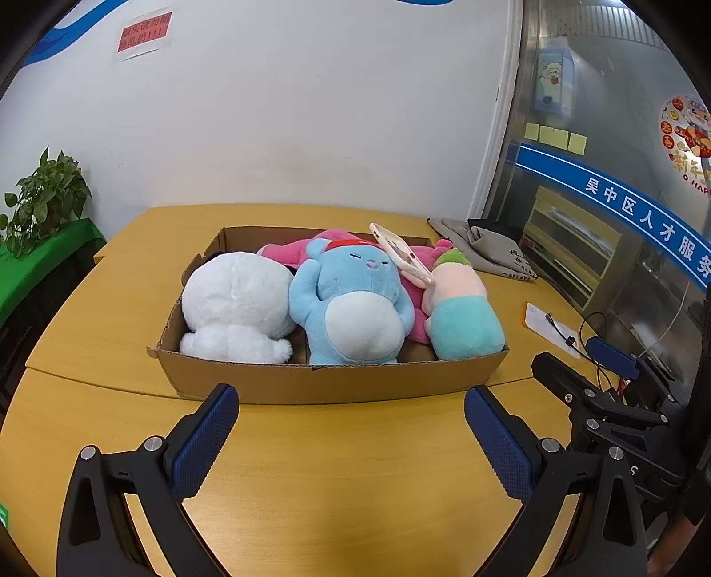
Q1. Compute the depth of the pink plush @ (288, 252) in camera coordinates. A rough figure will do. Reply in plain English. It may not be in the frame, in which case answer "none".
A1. Approximately 483 mm.

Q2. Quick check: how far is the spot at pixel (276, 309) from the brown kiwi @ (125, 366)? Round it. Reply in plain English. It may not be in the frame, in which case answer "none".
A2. none

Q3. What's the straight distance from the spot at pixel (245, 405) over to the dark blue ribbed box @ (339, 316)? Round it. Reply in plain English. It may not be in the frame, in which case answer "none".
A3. none

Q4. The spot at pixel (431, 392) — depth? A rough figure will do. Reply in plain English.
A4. The camera is 351 mm from the spot at pixel (431, 392).

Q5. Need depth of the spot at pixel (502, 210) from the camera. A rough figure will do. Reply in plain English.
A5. Maybe 1036 mm.

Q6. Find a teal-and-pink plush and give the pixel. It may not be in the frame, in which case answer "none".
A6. (463, 313)

